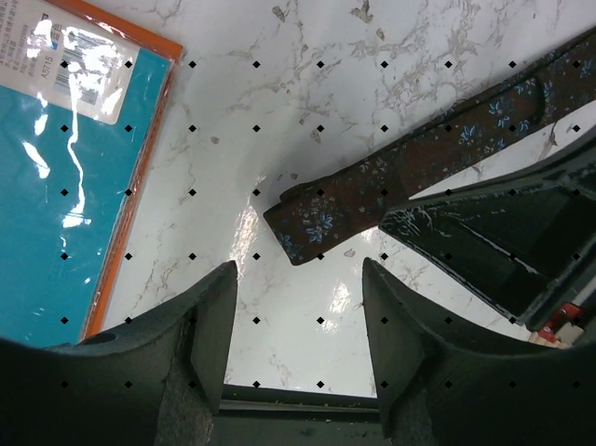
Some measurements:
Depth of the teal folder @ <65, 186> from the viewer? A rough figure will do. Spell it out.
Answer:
Nineteen centimetres
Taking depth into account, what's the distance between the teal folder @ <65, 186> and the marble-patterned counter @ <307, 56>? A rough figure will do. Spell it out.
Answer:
Seventeen centimetres
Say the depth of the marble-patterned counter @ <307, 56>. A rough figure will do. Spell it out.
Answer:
Twenty-six centimetres
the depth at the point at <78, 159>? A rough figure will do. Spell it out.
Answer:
Eighteen centimetres
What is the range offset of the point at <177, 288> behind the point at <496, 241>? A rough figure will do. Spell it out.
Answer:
Ten centimetres
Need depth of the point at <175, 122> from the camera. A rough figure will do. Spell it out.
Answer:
Twenty-four centimetres
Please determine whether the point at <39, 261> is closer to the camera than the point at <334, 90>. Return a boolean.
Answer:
True
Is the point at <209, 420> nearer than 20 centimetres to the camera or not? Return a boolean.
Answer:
True
